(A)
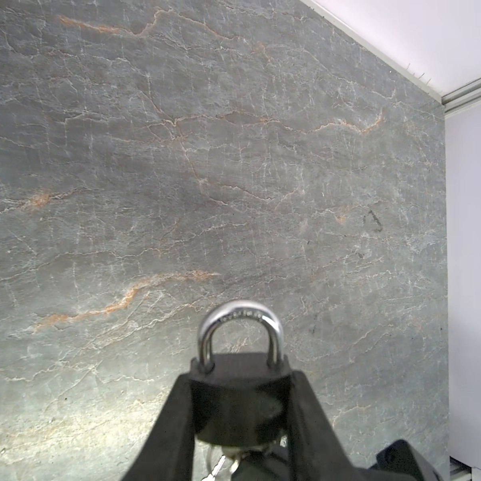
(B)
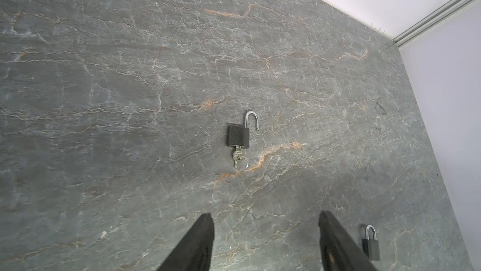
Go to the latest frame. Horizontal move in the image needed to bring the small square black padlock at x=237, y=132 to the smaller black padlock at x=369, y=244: right.
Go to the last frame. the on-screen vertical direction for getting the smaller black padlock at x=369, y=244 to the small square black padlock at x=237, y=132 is up
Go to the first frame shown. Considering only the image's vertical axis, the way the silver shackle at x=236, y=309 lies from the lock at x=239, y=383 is up.
